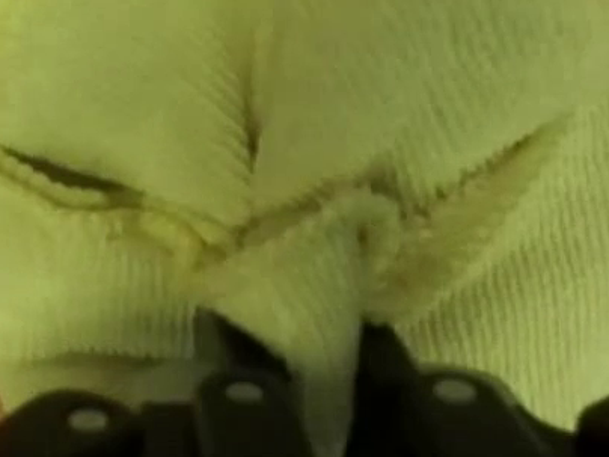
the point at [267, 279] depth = 14.8cm
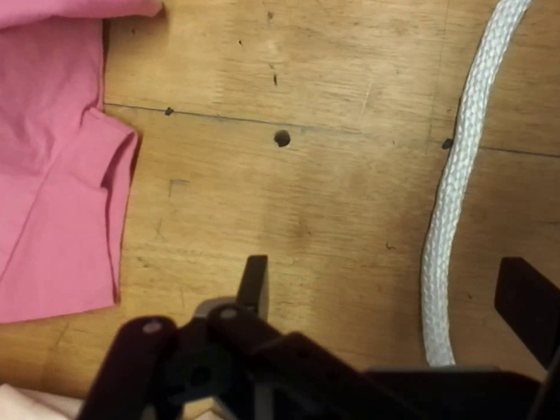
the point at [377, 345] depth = 23.2cm
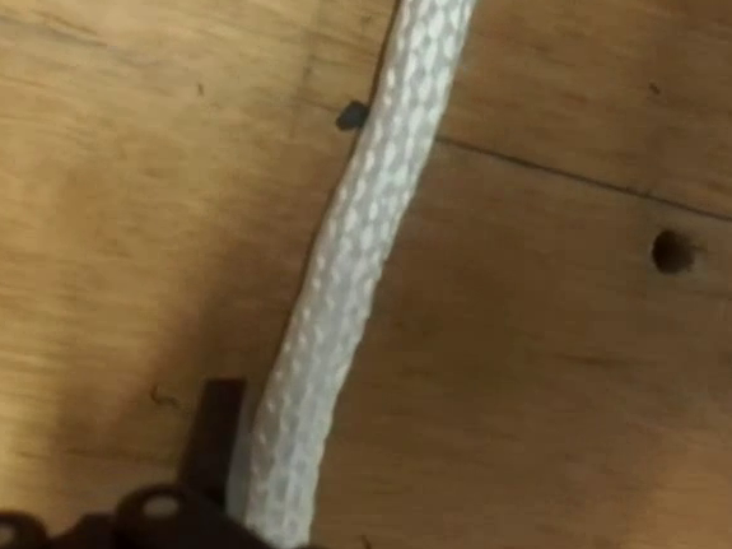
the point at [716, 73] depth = 19.1cm
